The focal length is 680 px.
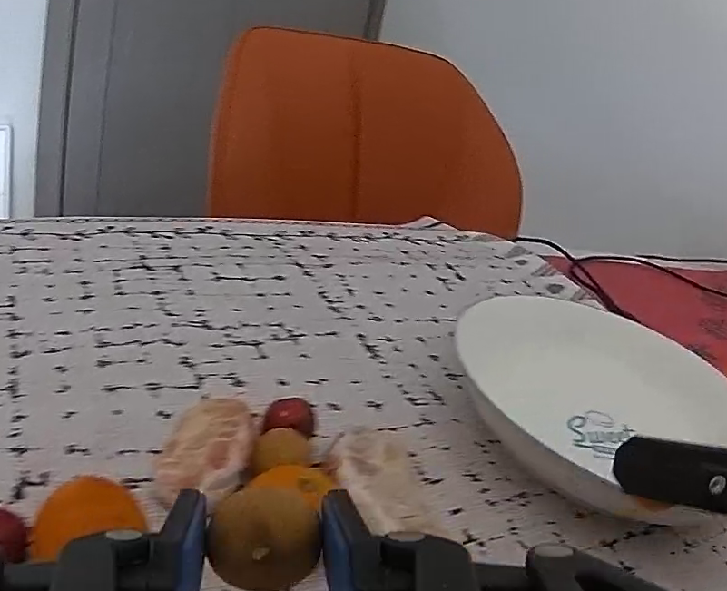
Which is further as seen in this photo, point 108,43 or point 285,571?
point 108,43

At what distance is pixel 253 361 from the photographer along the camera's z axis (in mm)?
353

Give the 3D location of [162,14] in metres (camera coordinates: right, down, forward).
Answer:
(-0.476, -0.707, 1.524)

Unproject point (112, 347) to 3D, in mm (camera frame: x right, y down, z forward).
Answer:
(-130, 26, 333)

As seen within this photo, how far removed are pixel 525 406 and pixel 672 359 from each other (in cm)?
12.8

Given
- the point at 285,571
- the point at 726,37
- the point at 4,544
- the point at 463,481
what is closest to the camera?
the point at 285,571

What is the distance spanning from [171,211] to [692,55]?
52.18 inches

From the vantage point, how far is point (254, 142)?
728mm

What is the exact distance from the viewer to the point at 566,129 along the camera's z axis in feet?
4.057

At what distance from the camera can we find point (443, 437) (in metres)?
0.335

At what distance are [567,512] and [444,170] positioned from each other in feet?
2.281

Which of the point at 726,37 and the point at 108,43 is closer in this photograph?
the point at 726,37

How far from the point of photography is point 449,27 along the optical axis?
1538mm

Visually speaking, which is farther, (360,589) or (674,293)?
(674,293)

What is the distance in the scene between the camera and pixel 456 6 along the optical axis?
59.29 inches

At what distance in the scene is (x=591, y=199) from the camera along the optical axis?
1.195 metres

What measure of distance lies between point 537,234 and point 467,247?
756 mm

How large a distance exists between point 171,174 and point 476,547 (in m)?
1.603

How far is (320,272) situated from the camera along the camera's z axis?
18.78 inches

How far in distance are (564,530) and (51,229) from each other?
403 millimetres

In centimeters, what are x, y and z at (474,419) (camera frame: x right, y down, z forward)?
(6.1, 6.6, 36.0)

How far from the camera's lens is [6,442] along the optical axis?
24.7cm

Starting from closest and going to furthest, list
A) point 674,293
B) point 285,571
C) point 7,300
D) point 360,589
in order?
1. point 360,589
2. point 285,571
3. point 7,300
4. point 674,293
